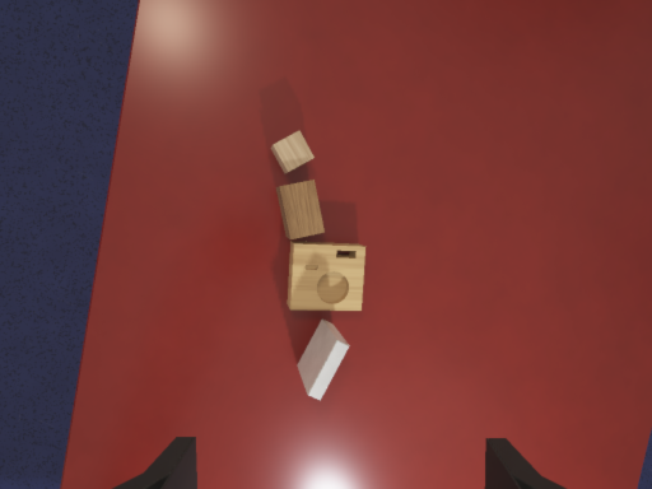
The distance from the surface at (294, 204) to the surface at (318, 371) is 15.5 cm.
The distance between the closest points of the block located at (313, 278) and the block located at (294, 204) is 0.5 cm.
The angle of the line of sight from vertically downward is 12 degrees.
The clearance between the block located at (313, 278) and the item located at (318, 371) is 1.5 cm.
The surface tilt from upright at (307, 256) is 90 degrees.
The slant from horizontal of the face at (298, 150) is 0 degrees.
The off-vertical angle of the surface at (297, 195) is 90 degrees.
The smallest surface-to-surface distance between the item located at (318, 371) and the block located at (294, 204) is 9.4 cm.
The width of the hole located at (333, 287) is 3.3 cm.
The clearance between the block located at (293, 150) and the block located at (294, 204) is 1.2 cm.
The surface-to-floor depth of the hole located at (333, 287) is 1.1 cm.
